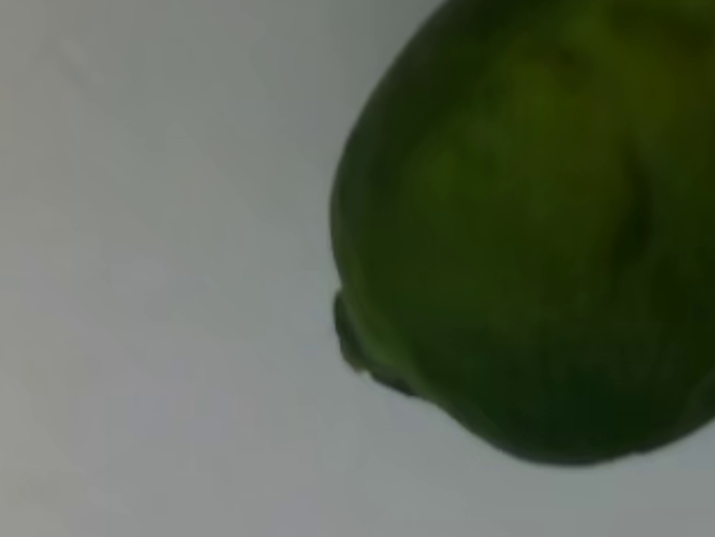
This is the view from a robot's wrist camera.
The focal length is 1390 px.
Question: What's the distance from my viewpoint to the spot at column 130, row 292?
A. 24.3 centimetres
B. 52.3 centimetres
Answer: A

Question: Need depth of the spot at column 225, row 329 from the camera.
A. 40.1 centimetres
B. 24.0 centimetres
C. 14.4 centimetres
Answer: B

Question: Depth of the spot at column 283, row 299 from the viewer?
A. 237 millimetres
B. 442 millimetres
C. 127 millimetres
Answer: A

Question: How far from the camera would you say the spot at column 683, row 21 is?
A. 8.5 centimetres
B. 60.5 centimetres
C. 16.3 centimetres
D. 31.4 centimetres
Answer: C

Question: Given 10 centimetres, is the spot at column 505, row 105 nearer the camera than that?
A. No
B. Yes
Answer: A

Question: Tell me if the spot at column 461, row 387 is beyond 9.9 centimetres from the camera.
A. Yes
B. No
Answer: A

